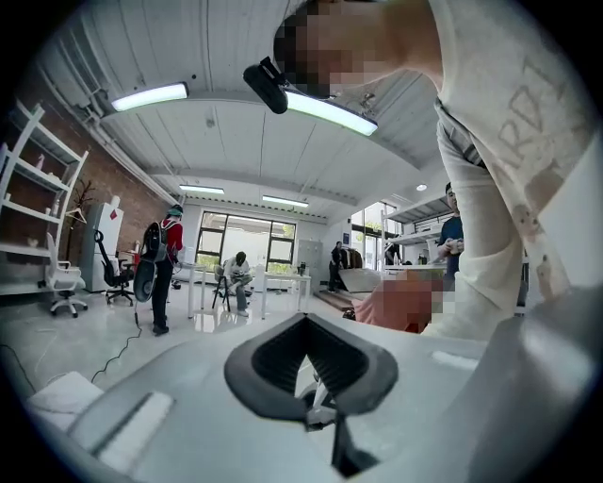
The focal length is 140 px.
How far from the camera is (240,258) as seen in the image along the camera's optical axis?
7.870 ft

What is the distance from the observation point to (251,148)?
2.201 meters

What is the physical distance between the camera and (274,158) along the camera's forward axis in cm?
246.6

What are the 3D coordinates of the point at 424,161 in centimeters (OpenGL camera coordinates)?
(216.9, 144.4, -187.2)

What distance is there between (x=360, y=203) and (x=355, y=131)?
2.448 meters

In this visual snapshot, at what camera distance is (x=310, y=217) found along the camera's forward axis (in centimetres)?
550.8

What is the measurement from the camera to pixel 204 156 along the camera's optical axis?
227.7 centimetres

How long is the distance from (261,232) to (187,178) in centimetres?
295.8

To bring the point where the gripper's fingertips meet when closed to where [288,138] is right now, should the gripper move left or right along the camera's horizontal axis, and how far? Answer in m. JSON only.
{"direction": "left", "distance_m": 0.237}

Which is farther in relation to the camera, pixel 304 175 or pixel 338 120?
pixel 304 175

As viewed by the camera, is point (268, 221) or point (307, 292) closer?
point (307, 292)

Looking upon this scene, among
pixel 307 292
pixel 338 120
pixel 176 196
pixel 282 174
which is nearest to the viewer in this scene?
pixel 338 120

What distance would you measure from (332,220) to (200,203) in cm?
489.6

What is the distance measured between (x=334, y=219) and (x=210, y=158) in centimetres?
428.2

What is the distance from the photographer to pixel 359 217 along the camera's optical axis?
635.5 centimetres

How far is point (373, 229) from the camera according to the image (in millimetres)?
6539

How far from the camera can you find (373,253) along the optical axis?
650.0cm

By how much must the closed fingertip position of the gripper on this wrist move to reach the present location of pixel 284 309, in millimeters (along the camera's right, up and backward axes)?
(-414, -1392, -2749)

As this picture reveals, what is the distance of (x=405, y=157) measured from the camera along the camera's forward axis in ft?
6.146

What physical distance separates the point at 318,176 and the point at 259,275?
3389 millimetres

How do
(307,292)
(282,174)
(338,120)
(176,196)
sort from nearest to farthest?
(338,120)
(307,292)
(282,174)
(176,196)

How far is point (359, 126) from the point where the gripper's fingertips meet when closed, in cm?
195.6

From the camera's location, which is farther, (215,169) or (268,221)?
(268,221)

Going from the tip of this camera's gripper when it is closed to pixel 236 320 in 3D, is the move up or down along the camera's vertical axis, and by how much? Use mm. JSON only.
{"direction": "down", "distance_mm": 1186}

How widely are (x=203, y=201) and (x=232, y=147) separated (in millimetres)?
3131

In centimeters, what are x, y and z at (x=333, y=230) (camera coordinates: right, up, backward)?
(124.7, 49.1, -580.6)

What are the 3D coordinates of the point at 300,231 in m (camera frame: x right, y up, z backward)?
(-0.113, 0.417, -5.416)
